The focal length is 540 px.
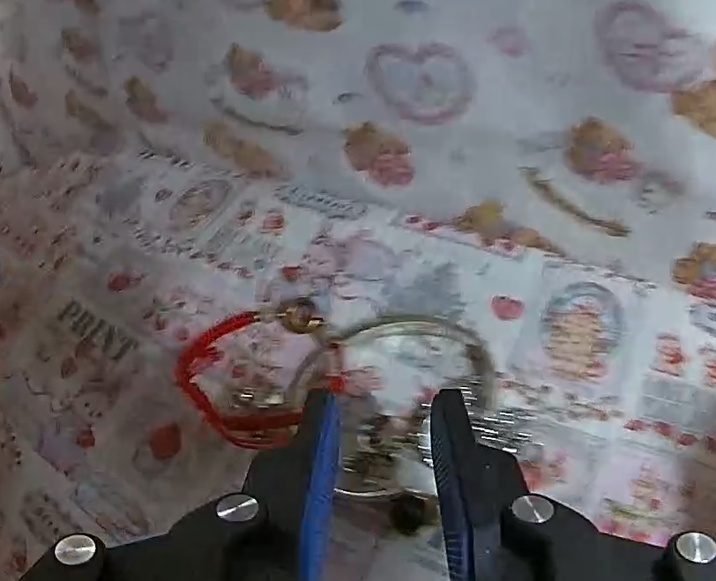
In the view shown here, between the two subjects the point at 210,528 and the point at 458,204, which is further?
the point at 458,204

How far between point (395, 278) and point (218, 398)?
0.247ft

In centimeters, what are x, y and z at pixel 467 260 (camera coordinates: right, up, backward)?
(4.0, 1.1, -19.3)

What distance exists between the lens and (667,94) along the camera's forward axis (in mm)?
120

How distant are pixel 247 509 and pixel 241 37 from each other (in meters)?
0.167

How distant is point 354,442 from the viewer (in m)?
0.159

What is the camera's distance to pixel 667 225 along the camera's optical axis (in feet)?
0.499

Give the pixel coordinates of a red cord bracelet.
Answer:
(210, 377)

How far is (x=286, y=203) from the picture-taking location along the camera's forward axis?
0.227 metres

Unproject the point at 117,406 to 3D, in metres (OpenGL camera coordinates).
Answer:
(-0.085, -0.042, -0.176)

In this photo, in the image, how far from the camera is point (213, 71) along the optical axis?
0.205 m

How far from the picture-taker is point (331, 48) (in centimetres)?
16.8

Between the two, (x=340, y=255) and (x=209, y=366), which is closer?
(x=209, y=366)

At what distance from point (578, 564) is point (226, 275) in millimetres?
170

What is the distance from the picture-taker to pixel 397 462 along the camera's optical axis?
0.501 feet

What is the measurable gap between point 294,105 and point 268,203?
0.047 meters

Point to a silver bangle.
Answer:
[421,326]

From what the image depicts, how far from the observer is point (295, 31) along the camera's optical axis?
169 millimetres

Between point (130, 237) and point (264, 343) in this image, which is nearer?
point (264, 343)
